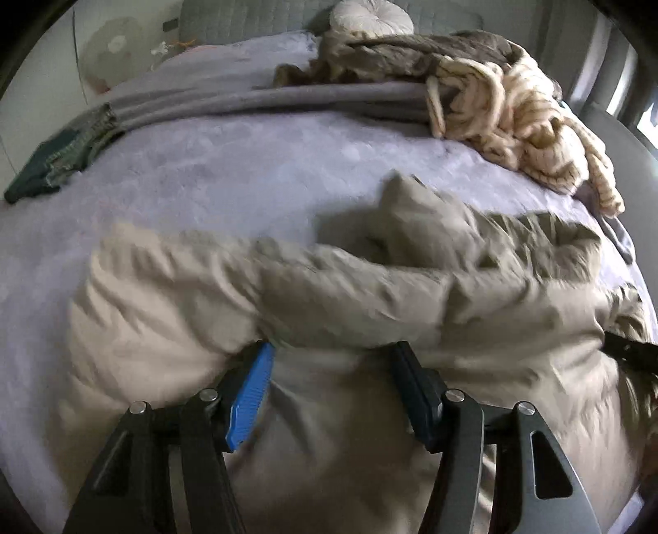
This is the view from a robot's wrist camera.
What is the depth value of the surface at x=336, y=146?
Answer: 0.262 metres
I need to know if the surface at x=313, y=208 is closer than 0.09 metres to the camera. Yes or no?
Answer: no
Please report the distance between the lens and the surface at x=408, y=125.
Answer: 0.333 metres
Which of the surface at x=334, y=81 and the surface at x=524, y=218 is at the front, depth-wise?
Answer: the surface at x=524, y=218
How far back from the lens is the surface at x=478, y=111?
Answer: 0.243 metres
What's the straight distance from the surface at x=408, y=125 over to the surface at x=128, y=199?
Answer: 0.395 metres
